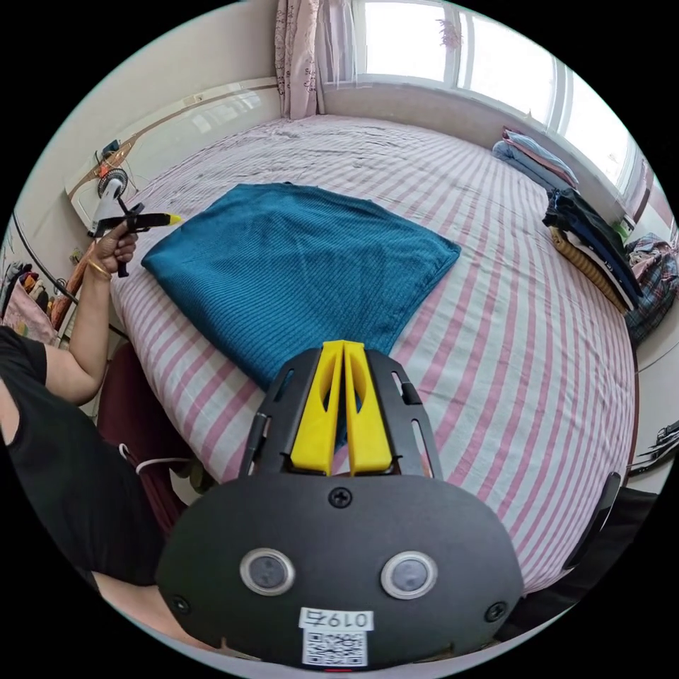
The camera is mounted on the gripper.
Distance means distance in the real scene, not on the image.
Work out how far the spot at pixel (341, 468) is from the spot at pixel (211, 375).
18.1 cm.
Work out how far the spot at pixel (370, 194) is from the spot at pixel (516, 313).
38.3 cm.
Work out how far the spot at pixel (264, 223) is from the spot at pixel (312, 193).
13.2 cm.
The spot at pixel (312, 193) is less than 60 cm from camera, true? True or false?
True.
